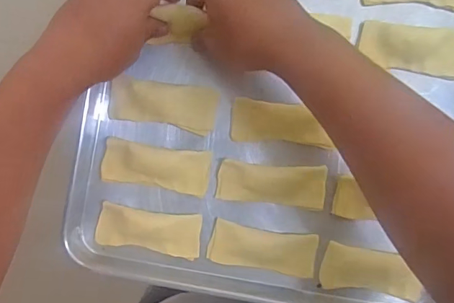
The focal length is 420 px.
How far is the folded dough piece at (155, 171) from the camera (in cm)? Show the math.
Opposite edges: (102, 158), (209, 176)
True span ≈ 11.4 cm
Apparent span = √((209 - 102)² + (176 - 158)²) = 109 px
Depth = focal length × true span / apparent span = 420 × 11.4 / 109 = 43.9 cm
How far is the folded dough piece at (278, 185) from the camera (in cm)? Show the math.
Opposite edges: (216, 181), (326, 189)
True span ≈ 11.5 cm
Apparent span = √((326 - 216)² + (189 - 181)²) = 110 px
Depth = focal length × true span / apparent span = 420 × 11.5 / 110 = 43.9 cm
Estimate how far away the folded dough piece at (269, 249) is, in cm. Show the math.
Opposite edges: (209, 241), (315, 259)
True span ≈ 11.2 cm
Apparent span = √((315 - 209)² + (259 - 241)²) = 108 px
Depth = focal length × true span / apparent span = 420 × 11.2 / 108 = 43.6 cm
